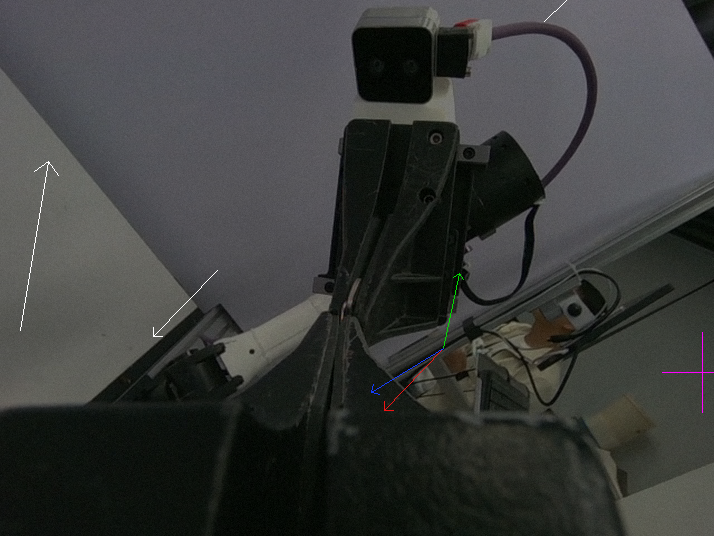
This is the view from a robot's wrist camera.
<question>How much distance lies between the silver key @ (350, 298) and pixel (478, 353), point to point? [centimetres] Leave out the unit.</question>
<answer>65.4</answer>
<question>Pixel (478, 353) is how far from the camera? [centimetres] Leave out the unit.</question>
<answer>76.6</answer>
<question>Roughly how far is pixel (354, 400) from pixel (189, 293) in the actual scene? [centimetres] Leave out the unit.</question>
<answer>81.9</answer>
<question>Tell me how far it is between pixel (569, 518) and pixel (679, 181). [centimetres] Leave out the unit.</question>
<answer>85.0</answer>
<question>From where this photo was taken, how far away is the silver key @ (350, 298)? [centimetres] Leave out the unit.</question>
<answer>16.3</answer>
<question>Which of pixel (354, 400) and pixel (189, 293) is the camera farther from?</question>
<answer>pixel (189, 293)</answer>
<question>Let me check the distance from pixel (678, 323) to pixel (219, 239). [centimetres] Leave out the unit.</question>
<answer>360.7</answer>
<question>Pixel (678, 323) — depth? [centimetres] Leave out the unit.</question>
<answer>321.4</answer>
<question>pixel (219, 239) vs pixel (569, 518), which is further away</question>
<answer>pixel (219, 239)</answer>
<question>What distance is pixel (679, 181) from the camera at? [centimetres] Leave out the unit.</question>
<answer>69.2</answer>
